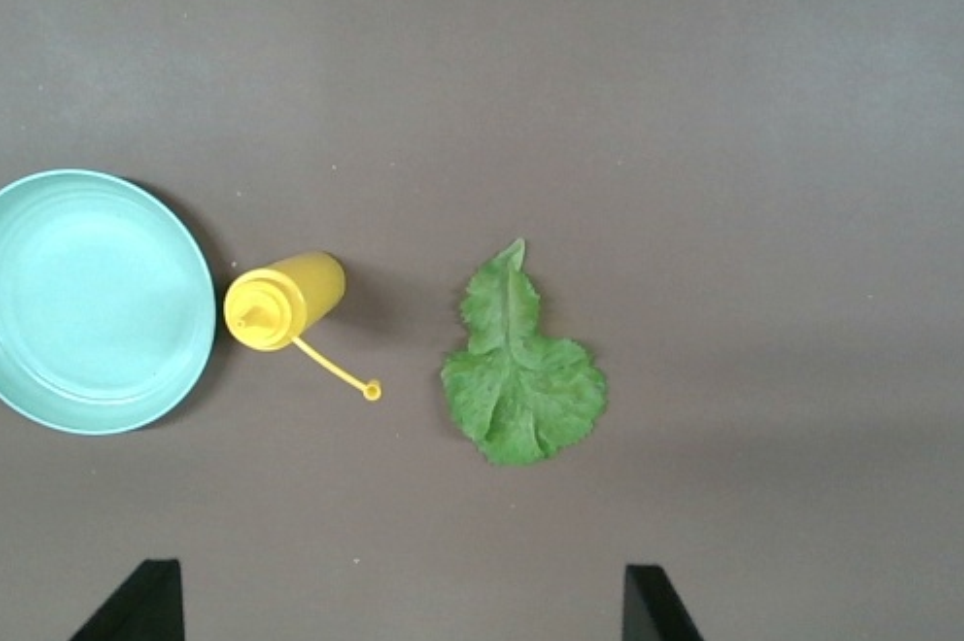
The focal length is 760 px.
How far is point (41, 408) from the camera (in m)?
0.569
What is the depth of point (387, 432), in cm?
58.5
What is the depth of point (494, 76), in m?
0.537
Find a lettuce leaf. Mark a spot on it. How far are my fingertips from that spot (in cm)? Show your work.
Where the fingertips would meet: pixel (410, 581), depth ~ 16.4 cm
Lettuce leaf: pixel (519, 366), depth ~ 55.9 cm
Forward = object depth - fingertip depth = 55.9 - 16.4 = 39.5 cm
Right of the fingertips ~ 5.5 cm
Down from the fingertips ~ -1.7 cm
Straight-line distance = sqrt(forward**2 + right**2 + down**2) = sqrt(39.5**2 + 5.5**2 + (-1.7)**2) = 39.9 cm
